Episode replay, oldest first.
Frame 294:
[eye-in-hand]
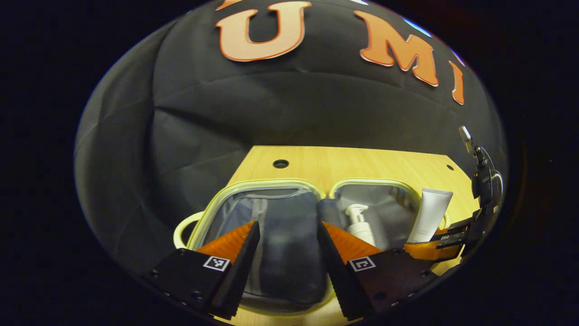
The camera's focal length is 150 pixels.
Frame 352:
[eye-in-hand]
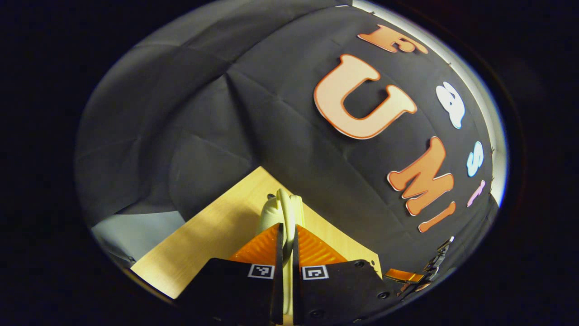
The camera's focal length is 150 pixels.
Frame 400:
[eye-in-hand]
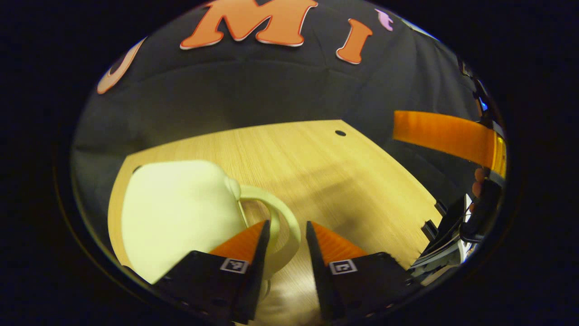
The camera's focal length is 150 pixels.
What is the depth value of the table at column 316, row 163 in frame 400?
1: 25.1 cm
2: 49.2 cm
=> 2
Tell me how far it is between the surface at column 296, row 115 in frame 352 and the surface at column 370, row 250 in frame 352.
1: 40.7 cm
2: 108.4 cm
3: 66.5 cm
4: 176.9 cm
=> 2
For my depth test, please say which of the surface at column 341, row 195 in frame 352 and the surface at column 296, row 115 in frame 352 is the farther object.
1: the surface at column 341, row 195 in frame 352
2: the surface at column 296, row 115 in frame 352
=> 1
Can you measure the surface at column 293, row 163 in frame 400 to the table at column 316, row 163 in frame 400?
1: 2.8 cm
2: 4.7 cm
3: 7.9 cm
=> 3
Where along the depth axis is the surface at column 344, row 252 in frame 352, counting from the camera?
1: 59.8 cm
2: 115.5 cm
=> 1
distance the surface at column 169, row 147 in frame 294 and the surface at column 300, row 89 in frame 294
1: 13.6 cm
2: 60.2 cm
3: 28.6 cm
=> 2
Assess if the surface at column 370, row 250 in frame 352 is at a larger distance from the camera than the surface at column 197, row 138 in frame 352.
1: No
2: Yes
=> 2
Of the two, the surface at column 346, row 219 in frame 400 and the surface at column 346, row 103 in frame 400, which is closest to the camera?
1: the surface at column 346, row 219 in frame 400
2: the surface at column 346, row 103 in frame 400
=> 1
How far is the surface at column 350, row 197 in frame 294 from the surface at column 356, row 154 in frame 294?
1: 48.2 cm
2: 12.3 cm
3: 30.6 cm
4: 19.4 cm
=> 3
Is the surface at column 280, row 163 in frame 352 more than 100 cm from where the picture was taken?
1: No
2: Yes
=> 1
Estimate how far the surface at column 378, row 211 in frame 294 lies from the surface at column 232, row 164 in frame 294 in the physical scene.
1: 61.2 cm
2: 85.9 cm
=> 1
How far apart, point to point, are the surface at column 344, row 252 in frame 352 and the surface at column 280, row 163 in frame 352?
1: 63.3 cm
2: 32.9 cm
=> 1
